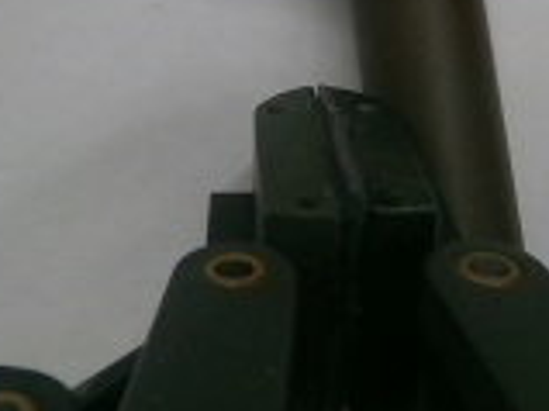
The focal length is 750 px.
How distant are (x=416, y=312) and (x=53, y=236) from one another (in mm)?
55

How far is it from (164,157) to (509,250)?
0.054 meters

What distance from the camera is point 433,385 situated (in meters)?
0.079

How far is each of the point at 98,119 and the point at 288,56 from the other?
0.101 feet

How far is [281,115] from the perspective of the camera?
0.095 metres

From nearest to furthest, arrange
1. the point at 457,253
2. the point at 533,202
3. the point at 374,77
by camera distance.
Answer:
the point at 457,253, the point at 374,77, the point at 533,202

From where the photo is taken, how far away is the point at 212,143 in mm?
113

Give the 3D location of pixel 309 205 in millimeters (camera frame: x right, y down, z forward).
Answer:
(4, 0, 79)

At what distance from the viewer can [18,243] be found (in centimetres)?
10.8

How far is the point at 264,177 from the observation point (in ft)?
0.272

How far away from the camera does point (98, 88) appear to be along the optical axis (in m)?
0.112

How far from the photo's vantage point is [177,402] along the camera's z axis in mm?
58

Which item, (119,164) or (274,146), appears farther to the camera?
(119,164)

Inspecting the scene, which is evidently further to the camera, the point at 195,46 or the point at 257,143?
the point at 195,46

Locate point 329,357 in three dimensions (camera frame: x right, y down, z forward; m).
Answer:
(0.006, 0.016, 0.083)

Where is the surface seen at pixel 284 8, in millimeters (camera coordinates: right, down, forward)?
(2, -31, 117)

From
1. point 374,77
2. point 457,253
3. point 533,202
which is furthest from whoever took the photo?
point 533,202

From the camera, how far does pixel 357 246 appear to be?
0.079m

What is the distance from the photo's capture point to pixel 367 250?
0.079 metres

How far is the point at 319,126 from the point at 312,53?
2.8cm

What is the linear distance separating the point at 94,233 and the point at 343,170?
0.043m

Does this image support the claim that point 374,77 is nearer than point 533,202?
Yes

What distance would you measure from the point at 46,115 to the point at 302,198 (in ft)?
0.164
